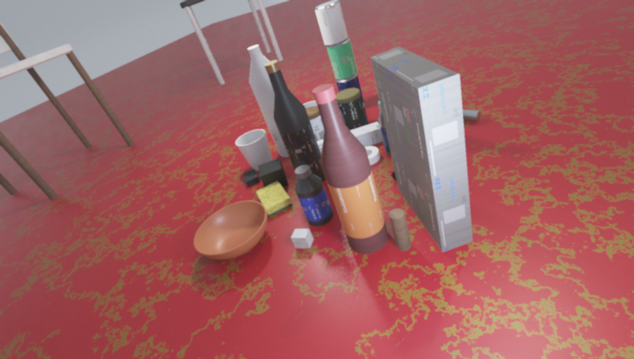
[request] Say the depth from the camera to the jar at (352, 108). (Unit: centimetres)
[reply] 97 cm
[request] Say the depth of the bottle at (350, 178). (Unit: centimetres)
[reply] 52 cm
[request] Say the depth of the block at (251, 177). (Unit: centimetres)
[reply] 94 cm
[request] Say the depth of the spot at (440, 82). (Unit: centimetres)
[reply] 42 cm
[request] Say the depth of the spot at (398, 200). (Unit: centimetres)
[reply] 71 cm
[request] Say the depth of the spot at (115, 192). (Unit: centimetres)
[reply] 119 cm
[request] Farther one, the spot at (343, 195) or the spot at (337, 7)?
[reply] The spot at (337, 7)
